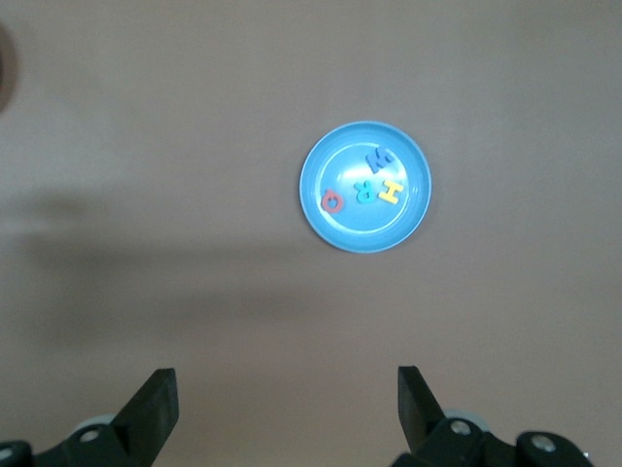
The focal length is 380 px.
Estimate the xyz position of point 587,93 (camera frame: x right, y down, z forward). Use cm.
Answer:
(41.2, -21.2, 56.0)

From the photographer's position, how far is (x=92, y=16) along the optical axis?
57.3 centimetres

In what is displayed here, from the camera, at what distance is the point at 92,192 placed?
1.970 ft

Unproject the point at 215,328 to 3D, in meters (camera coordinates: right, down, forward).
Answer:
(-0.161, 0.153, 0.618)

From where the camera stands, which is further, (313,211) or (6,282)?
(6,282)

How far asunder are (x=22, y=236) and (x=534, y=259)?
826mm

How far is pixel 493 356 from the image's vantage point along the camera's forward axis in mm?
607

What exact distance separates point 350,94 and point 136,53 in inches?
13.26

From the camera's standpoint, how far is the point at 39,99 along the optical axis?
588mm

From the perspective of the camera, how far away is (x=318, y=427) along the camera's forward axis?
62.9 cm

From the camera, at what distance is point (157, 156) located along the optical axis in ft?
1.939

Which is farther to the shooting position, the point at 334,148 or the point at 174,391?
the point at 334,148

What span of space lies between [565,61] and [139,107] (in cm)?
65.2

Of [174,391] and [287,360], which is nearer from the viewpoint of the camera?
[174,391]

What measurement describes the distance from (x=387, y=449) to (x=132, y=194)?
23.39 inches

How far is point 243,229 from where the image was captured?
59.9 centimetres

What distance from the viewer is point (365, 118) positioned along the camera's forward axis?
0.575 meters

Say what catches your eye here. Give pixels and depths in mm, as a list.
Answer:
- blue plate (326,213): 583 mm
